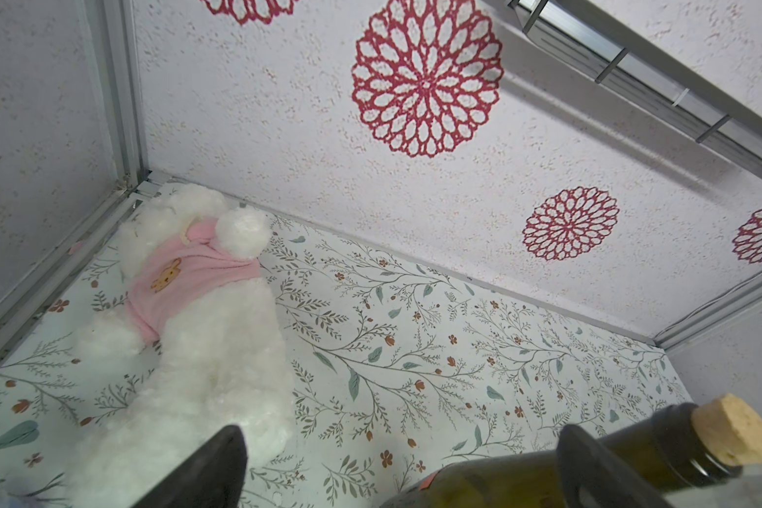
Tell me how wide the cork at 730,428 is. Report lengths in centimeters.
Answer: 2.3 centimeters
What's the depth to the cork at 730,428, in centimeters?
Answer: 12.0 centimeters
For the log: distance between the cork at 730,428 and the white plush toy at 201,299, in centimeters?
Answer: 37.0 centimeters
